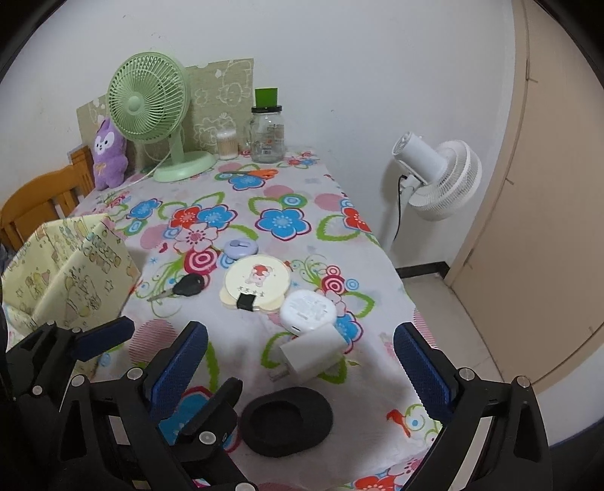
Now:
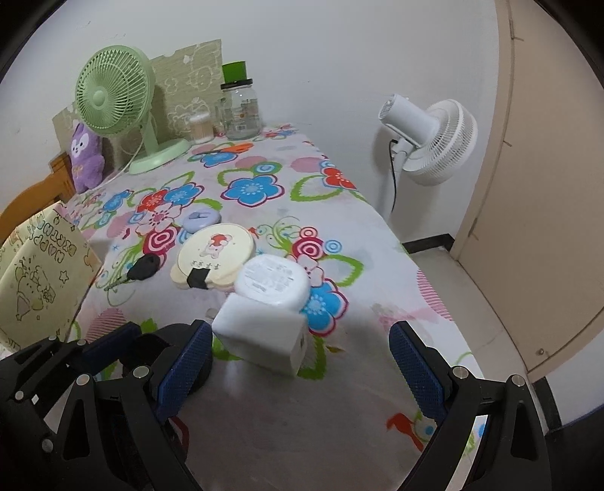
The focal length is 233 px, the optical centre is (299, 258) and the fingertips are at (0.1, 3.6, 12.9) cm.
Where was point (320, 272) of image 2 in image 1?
[343, 305]
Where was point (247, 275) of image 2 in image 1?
[292, 305]
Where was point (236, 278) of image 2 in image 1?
[281, 307]
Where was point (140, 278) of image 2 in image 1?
[186, 295]
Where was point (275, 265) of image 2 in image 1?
[313, 300]
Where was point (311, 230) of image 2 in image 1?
[335, 268]
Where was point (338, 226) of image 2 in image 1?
[356, 266]
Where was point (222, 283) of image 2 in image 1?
[267, 309]
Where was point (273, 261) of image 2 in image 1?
[312, 296]
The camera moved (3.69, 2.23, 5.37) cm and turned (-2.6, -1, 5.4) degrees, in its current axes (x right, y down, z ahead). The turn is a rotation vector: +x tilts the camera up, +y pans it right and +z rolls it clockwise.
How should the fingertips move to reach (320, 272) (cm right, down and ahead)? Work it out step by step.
In image 1: (343, 305)
Lens distortion: small
Corrected for the turn = (343, 305) rotated by (2.6, 1, -5.4) degrees = (351, 290)
Disparity in x = 351 - 320 = 31 px
Pixels from centre = 351 - 299 = 52 px
Depth = (focal length * move right - pixels from centre * move ahead) / disparity = (233 * 3.69 - 52 * 5.37) / 31 = (859.77 - 279.24) / 31 = 580.53 / 31 = 18.7 cm
Right of the camera = (x - centre x) * depth / focal length = (320 - 299) * 18.7 / 233 = 1.7 cm
Down from the camera = (y - centre y) * depth / focal length = (272 - 258) * 18.7 / 233 = 1.1 cm
From the fingertips = (right, down, depth) - fingertips = (1.7, 1.1, 18.7) - (0.1, 3.6, 12.9) = (1.6, -2.5, 5.8) cm
Would the fingertips close on that exact spot? no
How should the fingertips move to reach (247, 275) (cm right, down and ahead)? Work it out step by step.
In image 1: (292, 305)
Lens distortion: small
Corrected for the turn = (292, 305) rotated by (2.6, 1, -5.4) degrees = (300, 294)
Disparity in x = 300 - 247 = 53 px
Pixels from centre = 300 - 299 = 1 px
Depth = (focal length * move right - pixels from centre * move ahead) / disparity = (233 * 3.69 - 1 * 5.37) / 53 = (859.77 - 5.37) / 53 = 854.4 / 53 = 16.1 cm
Right of the camera = (x - centre x) * depth / focal length = (247 - 299) * 16.1 / 233 = -3.6 cm
Down from the camera = (y - centre y) * depth / focal length = (275 - 258) * 16.1 / 233 = 1.2 cm
From the fingertips = (right, down, depth) - fingertips = (-3.6, 1.2, 16.1) - (0.1, 3.6, 12.9) = (-3.7, -2.4, 3.2) cm
Would the fingertips close on that exact spot? no
